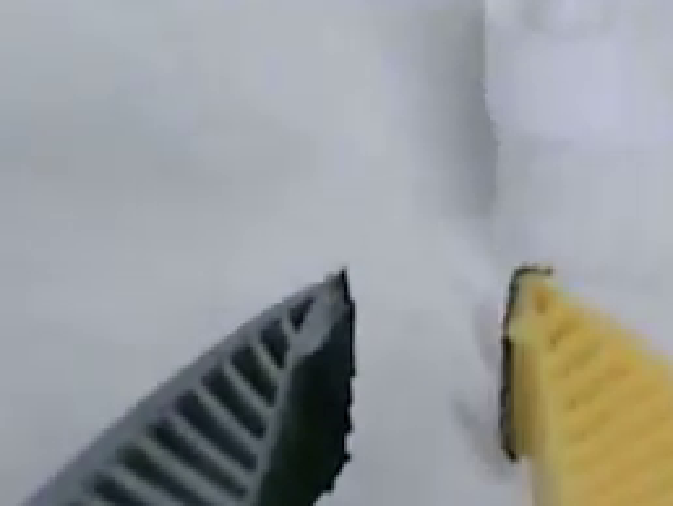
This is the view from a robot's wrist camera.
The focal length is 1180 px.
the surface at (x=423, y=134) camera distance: 19 centimeters
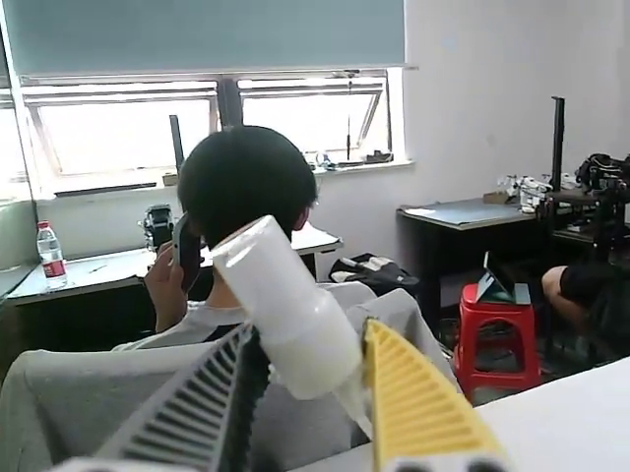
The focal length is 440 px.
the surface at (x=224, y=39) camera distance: 190 centimeters
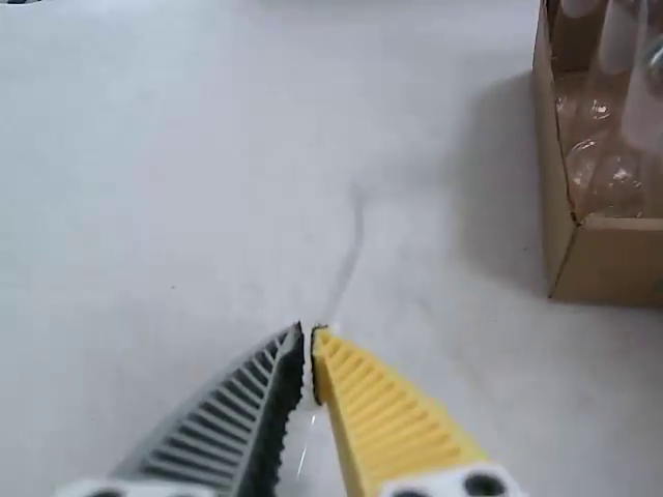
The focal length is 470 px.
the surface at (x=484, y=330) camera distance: 20 centimeters
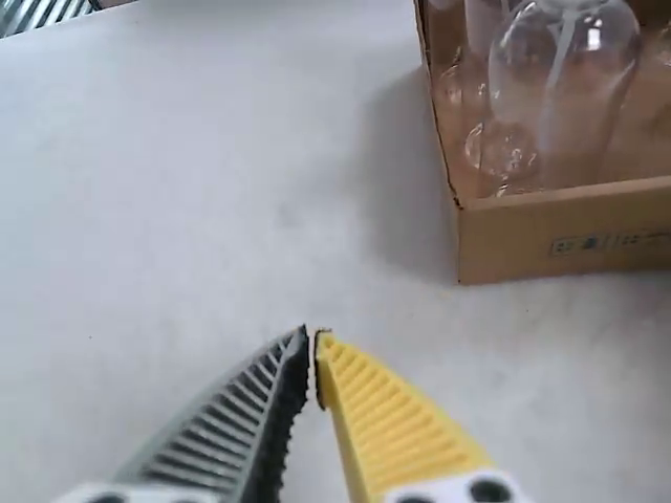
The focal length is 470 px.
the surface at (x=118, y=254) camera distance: 26 centimeters
